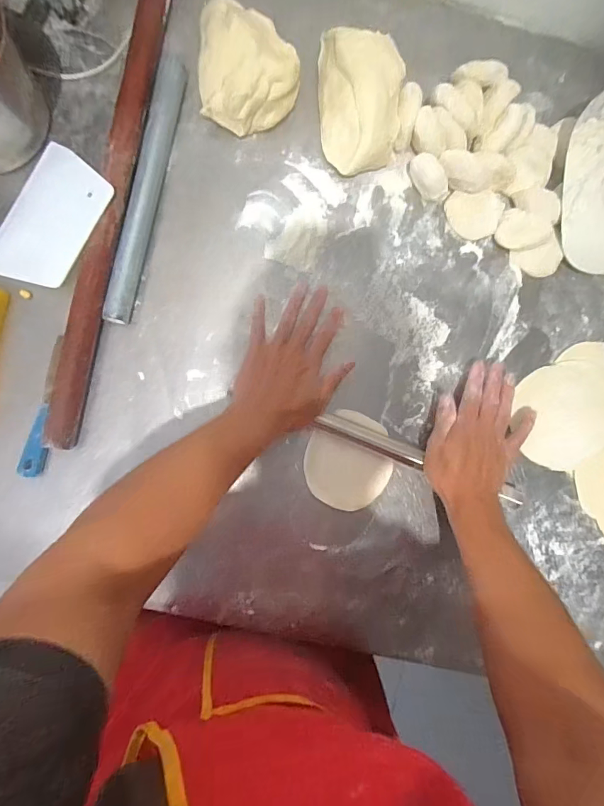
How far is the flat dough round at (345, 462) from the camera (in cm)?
47.7
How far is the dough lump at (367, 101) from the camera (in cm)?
47.1
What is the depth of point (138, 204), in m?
0.45
